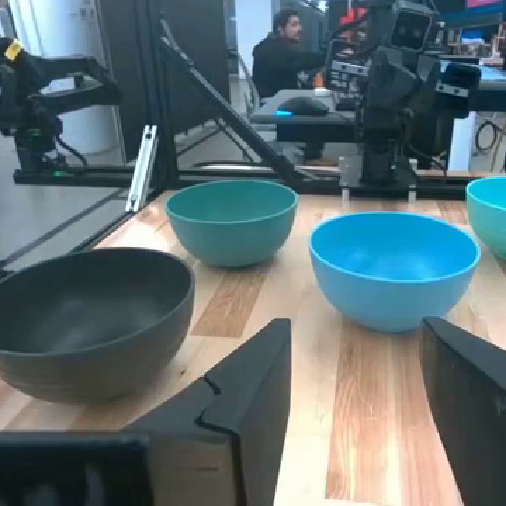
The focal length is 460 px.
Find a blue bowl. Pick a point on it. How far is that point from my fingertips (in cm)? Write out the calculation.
Where the fingertips would meet: at (356, 333), depth: about 10.9 cm
Blue bowl: at (394, 267), depth: about 47.8 cm
Ahead = object depth - fingertip depth = 47.8 - 10.9 = 36.9 cm
Right of the fingertips: about 7.5 cm
Down from the fingertips: about -0.6 cm
Straight-line distance = sqrt(ahead^2 + right^2 + down^2) = sqrt(36.9^2 + 7.5^2 + (-0.6)^2) = 37.7 cm
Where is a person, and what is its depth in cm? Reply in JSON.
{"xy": [283, 42], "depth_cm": 329.2}
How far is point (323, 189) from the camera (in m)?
0.760
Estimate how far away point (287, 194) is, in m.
0.545
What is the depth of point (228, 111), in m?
0.717
